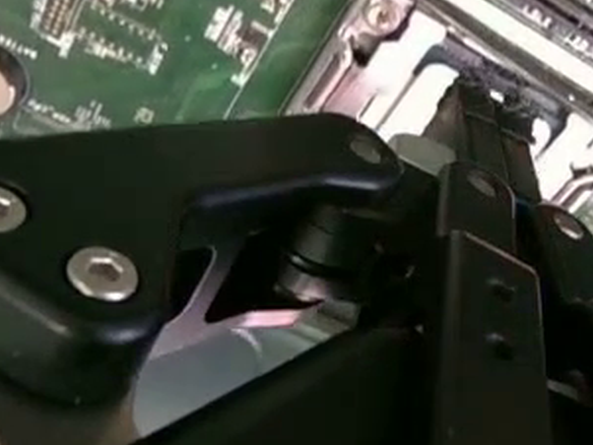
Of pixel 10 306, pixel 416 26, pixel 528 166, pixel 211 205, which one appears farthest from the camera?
pixel 416 26

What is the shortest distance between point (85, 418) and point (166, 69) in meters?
0.145

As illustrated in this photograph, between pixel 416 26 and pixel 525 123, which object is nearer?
pixel 525 123

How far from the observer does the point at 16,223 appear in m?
0.078

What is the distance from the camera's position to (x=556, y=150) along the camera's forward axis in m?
0.199

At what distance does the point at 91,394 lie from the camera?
0.250 feet

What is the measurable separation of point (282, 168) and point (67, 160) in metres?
0.027

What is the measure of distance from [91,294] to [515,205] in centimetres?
6.7

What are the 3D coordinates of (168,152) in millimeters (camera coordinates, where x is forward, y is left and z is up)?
(96, 15, 8)

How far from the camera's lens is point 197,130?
101mm

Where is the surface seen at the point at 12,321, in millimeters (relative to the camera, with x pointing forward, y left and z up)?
(72, 24, -8)

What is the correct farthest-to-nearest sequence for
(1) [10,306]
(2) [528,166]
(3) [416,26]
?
(3) [416,26] → (2) [528,166] → (1) [10,306]

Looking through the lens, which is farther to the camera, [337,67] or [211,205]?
[337,67]

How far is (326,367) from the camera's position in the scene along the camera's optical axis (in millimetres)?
81

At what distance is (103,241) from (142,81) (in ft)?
0.456

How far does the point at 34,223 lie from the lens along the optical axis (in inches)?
3.09

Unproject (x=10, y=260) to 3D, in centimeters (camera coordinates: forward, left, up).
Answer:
(7.4, 2.5, -0.3)

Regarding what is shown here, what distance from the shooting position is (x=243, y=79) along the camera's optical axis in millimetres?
206

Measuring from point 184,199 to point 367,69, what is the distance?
0.111 meters

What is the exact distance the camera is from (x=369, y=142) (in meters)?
0.116

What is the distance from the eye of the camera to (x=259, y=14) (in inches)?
7.65

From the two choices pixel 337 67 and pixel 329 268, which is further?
pixel 337 67

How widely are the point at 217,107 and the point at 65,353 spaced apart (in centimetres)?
14.7
